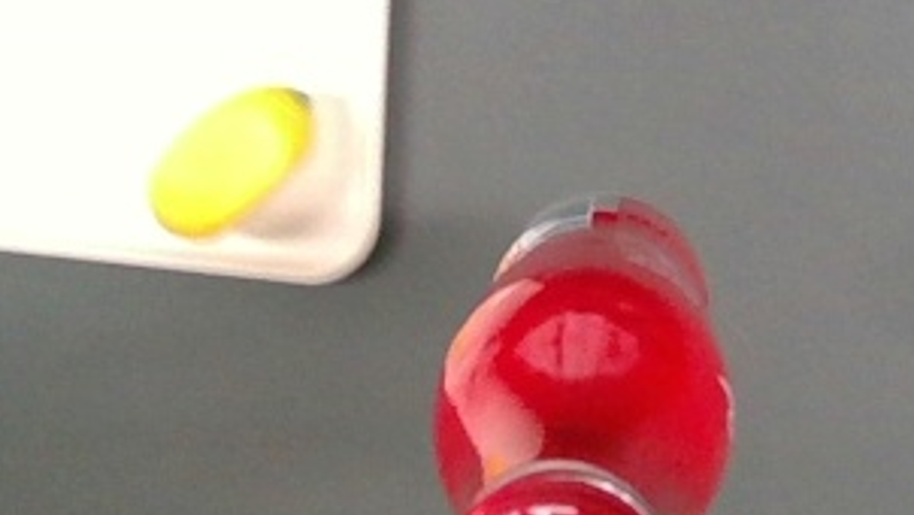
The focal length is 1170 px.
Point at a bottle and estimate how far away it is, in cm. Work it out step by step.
Position in the image: (585, 386)
Opposite edges: (441, 474), (719, 482)
Apparent size = √((719 - 441)² + (482 - 474)²) = 278 px
True size ≈ 4.4 cm
Depth = focal length × true size / apparent size = 1170 × 4.4 / 278 = 18.5 cm
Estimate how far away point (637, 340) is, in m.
0.18
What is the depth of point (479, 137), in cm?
52.4
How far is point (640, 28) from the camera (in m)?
0.51
